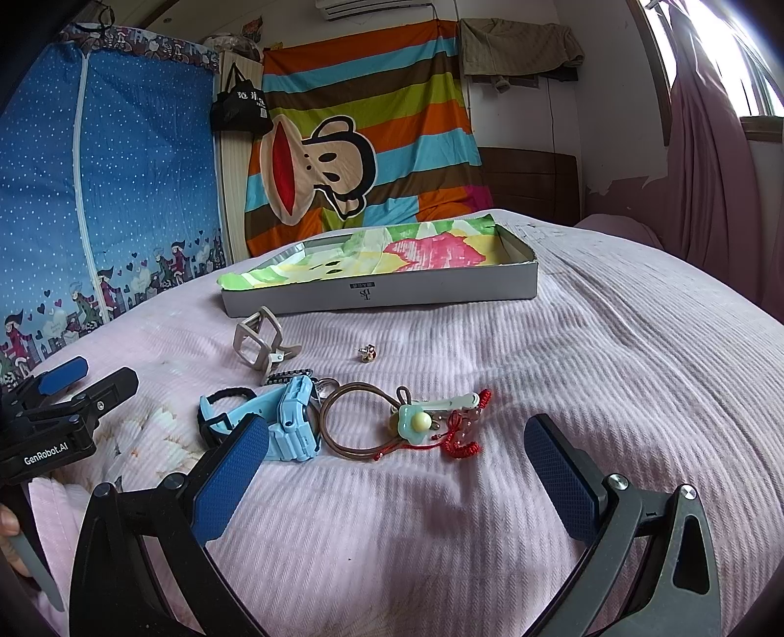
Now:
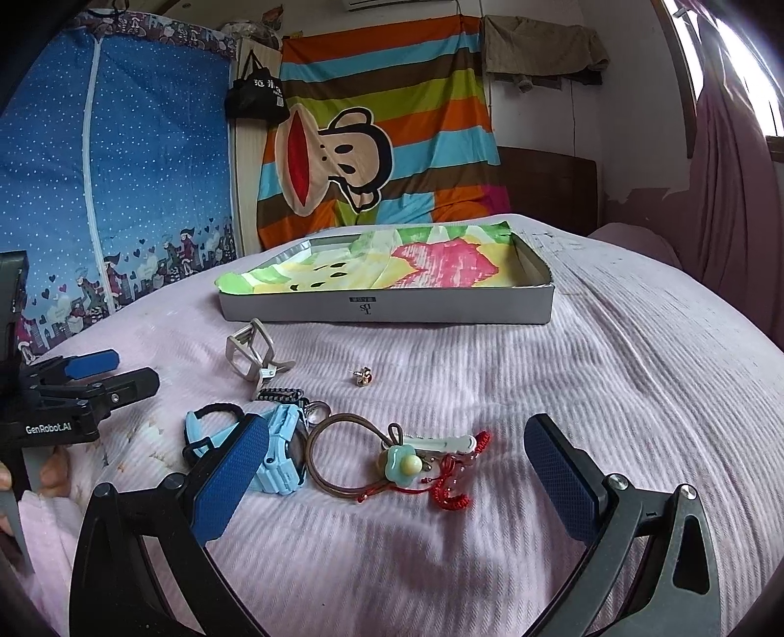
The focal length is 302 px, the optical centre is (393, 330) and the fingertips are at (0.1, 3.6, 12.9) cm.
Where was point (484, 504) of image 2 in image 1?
[494, 448]
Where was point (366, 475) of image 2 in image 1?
[379, 438]
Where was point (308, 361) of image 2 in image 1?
[313, 346]
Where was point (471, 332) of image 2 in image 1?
[464, 309]
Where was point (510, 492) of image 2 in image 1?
[516, 435]
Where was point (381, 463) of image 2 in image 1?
[392, 424]
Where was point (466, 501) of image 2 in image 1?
[477, 447]
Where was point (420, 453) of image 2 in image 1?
[428, 412]
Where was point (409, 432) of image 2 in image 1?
[416, 397]
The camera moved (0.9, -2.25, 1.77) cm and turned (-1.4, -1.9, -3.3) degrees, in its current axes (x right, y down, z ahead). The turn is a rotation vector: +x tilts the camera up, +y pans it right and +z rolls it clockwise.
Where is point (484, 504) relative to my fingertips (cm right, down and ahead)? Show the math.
Match in image 1: (494, 448)
Lens distortion: too large to triangulate
Depth by eye ≈ 12.1 cm
Right of the camera ≈ 4.3 cm
Down from the camera ≈ 8.2 cm
Offset = (right, down, depth) - fingertips = (4.3, 8.2, 12.1) - (0.1, 3.6, 12.9) = (4.2, 4.6, -0.8) cm
Between the fingers? no
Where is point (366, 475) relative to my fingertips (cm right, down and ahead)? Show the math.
Match in image 1: (379, 438)
Lens distortion: too large to triangulate
Depth by eye ≈ 15.5 cm
Right of the camera ≈ -1.5 cm
Down from the camera ≈ 8.1 cm
Offset = (right, down, depth) - fingertips = (-1.5, 8.1, 15.5) - (0.1, 3.6, 12.9) = (-1.6, 4.5, 2.6) cm
Between the fingers? no
